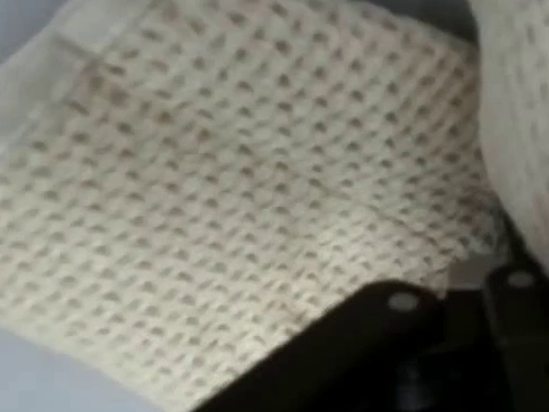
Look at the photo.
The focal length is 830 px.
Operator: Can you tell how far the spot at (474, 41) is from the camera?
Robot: around 15.0 centimeters
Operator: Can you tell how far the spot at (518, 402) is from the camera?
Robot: around 8.9 centimeters
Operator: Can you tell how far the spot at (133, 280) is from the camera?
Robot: around 16.1 centimeters
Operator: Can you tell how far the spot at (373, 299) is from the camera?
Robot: around 12.1 centimeters
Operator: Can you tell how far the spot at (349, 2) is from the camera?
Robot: around 13.7 centimeters
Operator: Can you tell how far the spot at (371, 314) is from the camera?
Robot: around 11.7 centimeters
